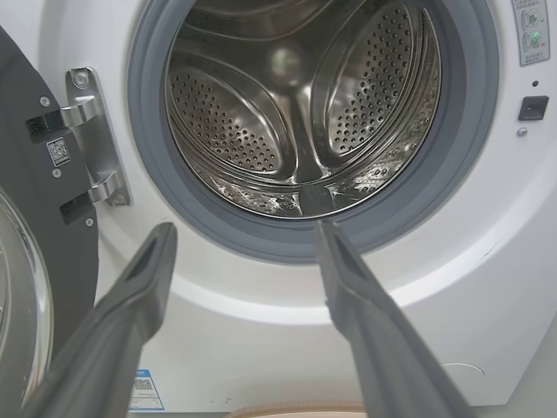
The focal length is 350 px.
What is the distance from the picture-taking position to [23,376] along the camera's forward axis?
8.47 inches

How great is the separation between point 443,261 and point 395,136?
0.371 m

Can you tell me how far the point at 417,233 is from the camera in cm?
41.0

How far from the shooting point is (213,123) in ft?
2.406

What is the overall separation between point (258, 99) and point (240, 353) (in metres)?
0.475

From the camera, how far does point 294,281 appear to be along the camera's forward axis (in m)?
0.442

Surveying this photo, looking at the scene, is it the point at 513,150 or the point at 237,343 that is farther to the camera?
the point at 237,343

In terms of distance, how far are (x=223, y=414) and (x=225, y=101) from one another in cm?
57.3

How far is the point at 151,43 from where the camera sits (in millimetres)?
300

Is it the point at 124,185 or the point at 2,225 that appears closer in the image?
the point at 2,225

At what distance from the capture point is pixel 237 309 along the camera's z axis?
0.444 metres

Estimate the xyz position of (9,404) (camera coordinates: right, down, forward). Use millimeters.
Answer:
(-182, 133, 221)

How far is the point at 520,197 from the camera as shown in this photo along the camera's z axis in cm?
37.9

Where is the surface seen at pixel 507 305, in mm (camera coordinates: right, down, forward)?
(277, 118, 441)

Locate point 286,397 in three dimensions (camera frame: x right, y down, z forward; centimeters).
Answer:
(1.1, 28.7, 53.3)

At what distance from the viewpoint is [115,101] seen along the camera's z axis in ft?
1.070

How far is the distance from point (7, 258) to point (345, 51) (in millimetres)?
640

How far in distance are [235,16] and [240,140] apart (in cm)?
23.7

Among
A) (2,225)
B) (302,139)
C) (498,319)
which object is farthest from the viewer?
(302,139)

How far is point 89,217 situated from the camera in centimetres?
32.0

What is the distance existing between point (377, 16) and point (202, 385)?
27.15 inches

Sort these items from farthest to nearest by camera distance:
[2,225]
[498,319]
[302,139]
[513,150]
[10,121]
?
[302,139] > [498,319] > [513,150] > [10,121] > [2,225]

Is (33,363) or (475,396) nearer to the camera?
(33,363)
